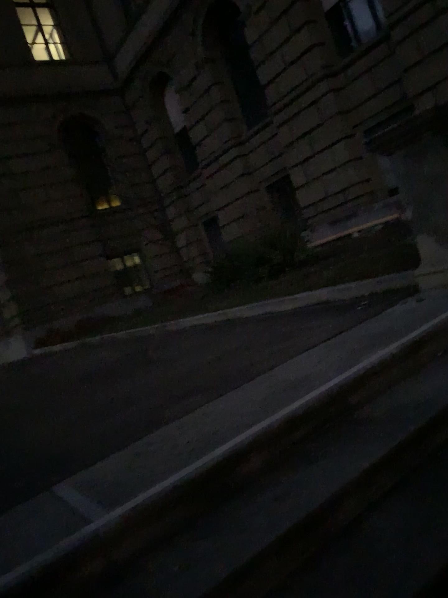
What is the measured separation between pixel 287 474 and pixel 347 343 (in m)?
1.07

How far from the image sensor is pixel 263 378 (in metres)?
2.49

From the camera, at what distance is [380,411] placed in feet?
6.42

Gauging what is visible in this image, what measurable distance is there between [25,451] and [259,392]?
1.49 metres

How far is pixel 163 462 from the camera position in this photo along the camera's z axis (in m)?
1.81

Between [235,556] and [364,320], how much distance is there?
203 centimetres

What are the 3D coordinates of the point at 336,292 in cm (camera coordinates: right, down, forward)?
(98, 0, 428)

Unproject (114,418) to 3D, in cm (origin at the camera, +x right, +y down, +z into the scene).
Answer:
(-64, 74, 290)

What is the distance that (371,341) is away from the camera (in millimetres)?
2504

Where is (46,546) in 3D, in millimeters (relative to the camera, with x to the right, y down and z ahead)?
(-516, 744, 1449)

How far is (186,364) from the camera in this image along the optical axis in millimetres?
3867

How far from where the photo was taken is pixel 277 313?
184 inches

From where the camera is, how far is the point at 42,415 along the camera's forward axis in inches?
154

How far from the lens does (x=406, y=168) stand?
3150mm

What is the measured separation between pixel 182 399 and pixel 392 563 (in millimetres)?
1583

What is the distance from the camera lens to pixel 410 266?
387 cm
